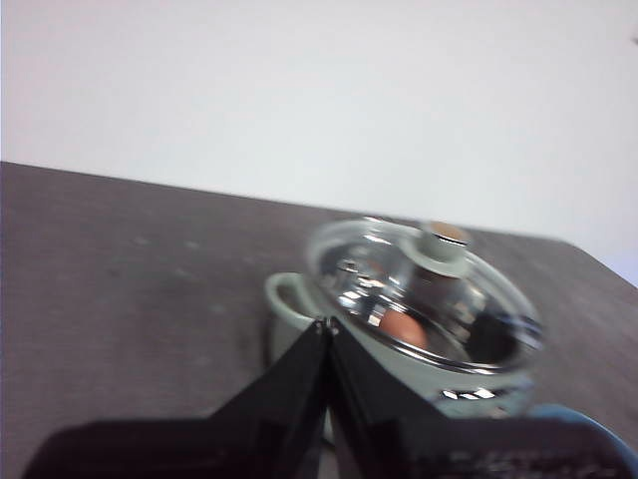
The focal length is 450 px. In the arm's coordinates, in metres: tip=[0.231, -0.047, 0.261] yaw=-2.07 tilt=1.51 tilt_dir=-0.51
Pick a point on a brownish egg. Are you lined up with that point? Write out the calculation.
Brownish egg: at (407, 327)
Going straight down, the gripper lands: below the picture
Error right in the picture ≈ 0.130 m
Error up in the picture ≈ 0.282 m
Picture right, in the arm's axes = (cos(yaw), sin(yaw)) = (cos(-2.07), sin(-2.07)) = (-0.479, -0.878)
Picture up, in the arm's axes = (-sin(yaw), cos(yaw)) = (0.878, -0.479)
Move = error right × picture right + error up × picture up = 0.130 × (-0.479, -0.878) + 0.282 × (0.878, -0.479) = (0.185, -0.249) m
New position = tip + move = (0.231, -0.047) + (0.185, -0.249) = (0.416, -0.296) m
Length of the move = √(0.185² + (-0.249)²) = 0.310 m
Lined up (within 0.02 m)? 0.310 ≥ 0.02, so no
